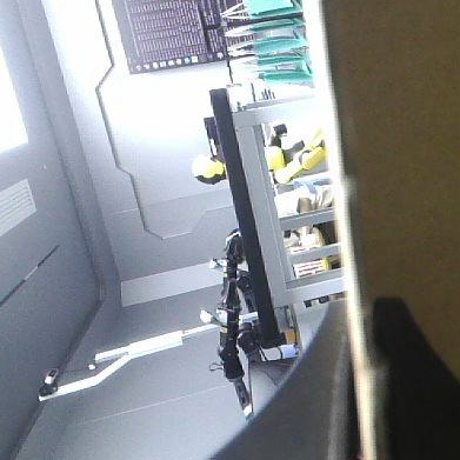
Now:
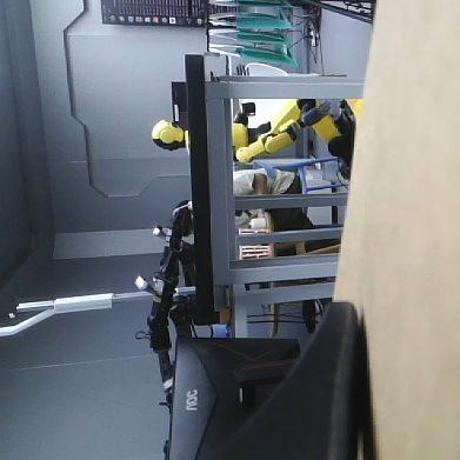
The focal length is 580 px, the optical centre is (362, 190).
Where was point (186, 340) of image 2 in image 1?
[257, 365]
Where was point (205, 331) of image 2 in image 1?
[274, 353]
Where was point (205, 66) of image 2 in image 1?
[230, 98]
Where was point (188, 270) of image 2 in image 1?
[249, 296]
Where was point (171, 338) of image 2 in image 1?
[243, 365]
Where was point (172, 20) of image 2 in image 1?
[194, 59]
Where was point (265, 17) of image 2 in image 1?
[281, 38]
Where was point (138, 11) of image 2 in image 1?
[161, 56]
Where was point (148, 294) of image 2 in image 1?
[214, 326]
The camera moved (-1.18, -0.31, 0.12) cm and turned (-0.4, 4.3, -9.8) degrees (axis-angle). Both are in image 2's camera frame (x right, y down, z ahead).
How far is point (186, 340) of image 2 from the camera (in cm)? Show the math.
Same point in image 1: (257, 365)
Lens distortion: small
Without the rotation = (257, 365) rotated by (0.4, -4.3, 9.8) degrees = (183, 339)
Disparity in x = 183 - 186 = -3 px, too small to triangulate
Depth by eye ~ 217.0 cm
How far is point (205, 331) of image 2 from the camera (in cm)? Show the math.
Same point in image 1: (274, 353)
Lens distortion: small
Without the rotation = (274, 353) rotated by (0.4, -4.3, 9.8) degrees = (203, 330)
Disparity in x = 203 - 205 = -2 px, too small to triangulate
Depth by eye ~ 240.9 cm
